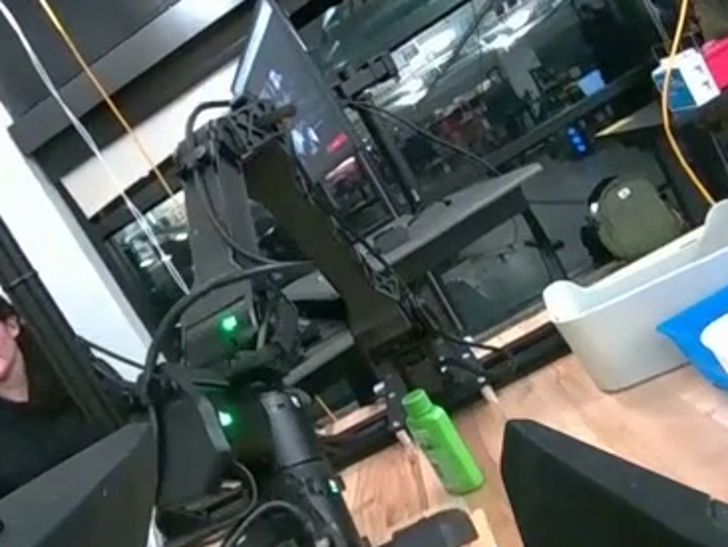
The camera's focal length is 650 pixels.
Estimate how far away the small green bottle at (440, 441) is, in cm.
56.5
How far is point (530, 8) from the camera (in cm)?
343.8
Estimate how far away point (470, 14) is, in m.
3.462
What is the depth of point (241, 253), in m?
0.468
